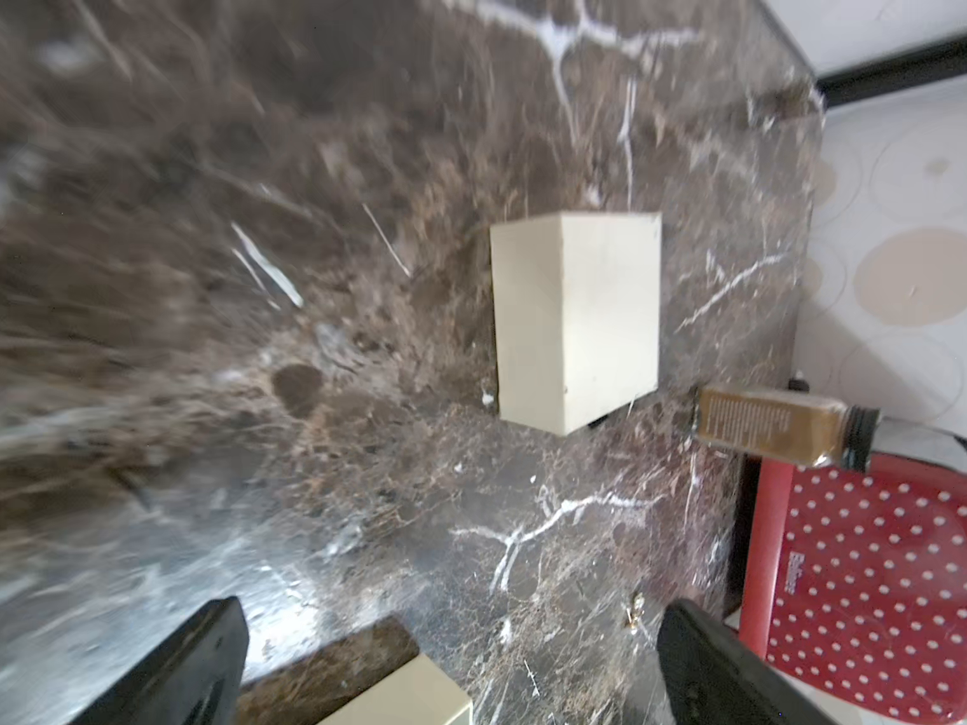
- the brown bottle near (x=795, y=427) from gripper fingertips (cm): 31.6
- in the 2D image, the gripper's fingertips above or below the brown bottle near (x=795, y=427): below
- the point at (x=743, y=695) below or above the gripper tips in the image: below
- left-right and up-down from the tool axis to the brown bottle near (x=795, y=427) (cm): 24.3 right / 7.3 down
